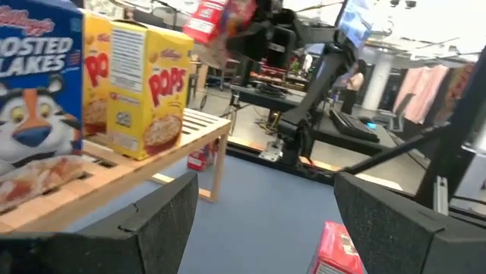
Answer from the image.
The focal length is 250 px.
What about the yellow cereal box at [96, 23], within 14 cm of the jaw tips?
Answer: No.
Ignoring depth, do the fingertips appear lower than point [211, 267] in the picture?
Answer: No.
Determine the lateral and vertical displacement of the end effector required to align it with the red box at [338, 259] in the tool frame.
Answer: Right by 7.8 cm and down by 13.2 cm.
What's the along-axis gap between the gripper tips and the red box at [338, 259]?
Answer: 8.3 cm.
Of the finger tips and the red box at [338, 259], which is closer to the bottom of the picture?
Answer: The red box at [338, 259].
